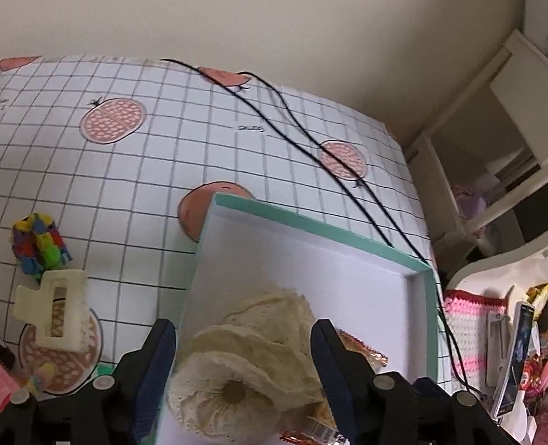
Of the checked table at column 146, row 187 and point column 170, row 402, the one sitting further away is the checked table at column 146, row 187.
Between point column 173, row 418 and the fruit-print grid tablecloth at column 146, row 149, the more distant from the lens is the fruit-print grid tablecloth at column 146, row 149.
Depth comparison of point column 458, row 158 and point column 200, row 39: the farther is point column 458, row 158.
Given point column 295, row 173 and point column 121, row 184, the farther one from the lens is point column 295, row 173.
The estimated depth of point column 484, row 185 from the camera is 575 millimetres.
